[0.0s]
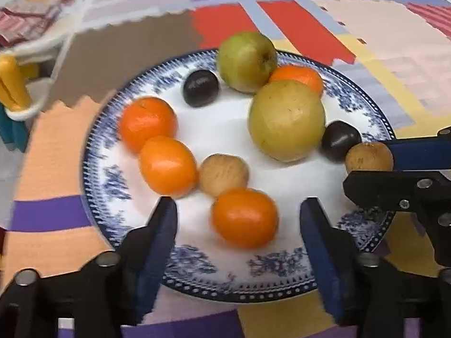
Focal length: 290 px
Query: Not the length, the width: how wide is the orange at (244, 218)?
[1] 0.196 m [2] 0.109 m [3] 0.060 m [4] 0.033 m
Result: 4
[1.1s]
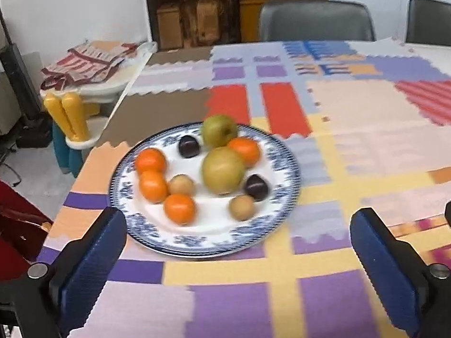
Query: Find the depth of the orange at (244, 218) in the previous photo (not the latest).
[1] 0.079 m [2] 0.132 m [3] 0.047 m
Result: 2
